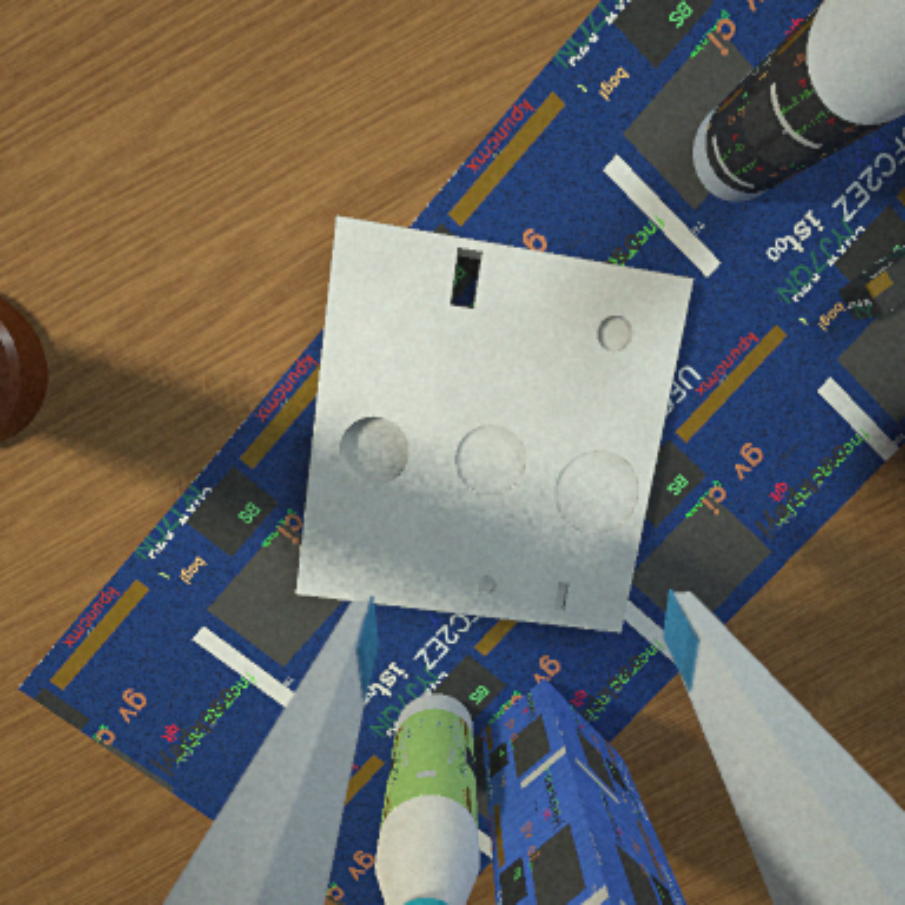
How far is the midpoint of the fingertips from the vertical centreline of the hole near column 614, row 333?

111 mm.

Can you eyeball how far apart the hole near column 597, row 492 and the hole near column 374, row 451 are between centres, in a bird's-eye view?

127 mm.

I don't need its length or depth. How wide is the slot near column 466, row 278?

13 mm.

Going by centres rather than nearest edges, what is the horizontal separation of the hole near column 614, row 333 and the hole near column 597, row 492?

89 mm.

